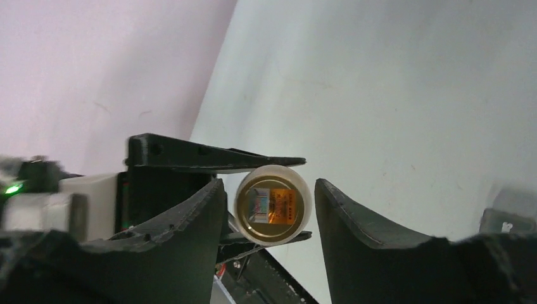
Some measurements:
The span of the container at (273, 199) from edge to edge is 43 mm.
